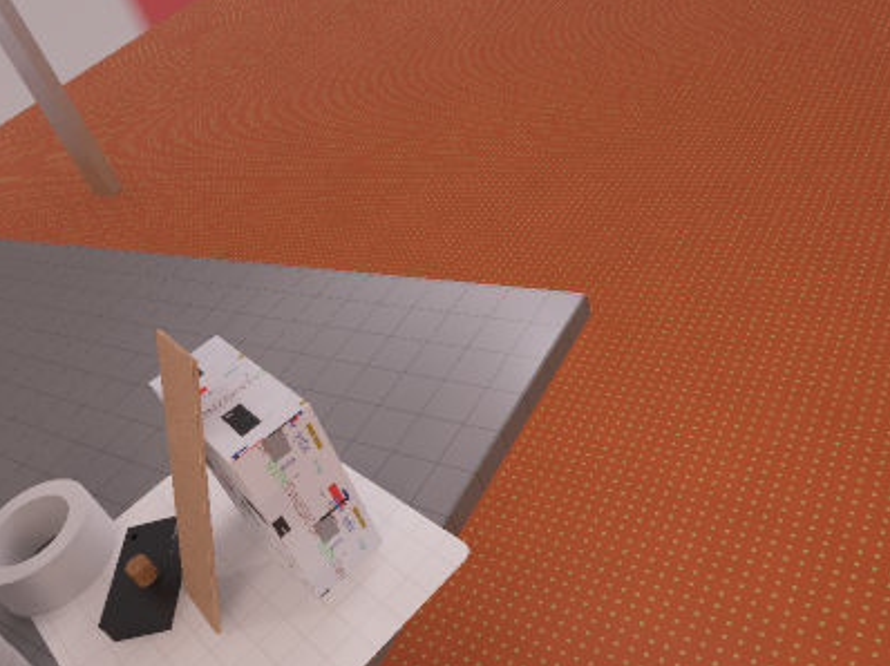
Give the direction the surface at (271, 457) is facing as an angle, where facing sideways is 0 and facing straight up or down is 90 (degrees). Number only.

0

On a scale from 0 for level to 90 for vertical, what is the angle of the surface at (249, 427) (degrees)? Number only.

0

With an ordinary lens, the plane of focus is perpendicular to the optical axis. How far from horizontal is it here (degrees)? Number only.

54

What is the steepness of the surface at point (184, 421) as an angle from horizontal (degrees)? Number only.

65

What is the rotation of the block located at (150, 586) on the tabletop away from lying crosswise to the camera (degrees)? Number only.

85

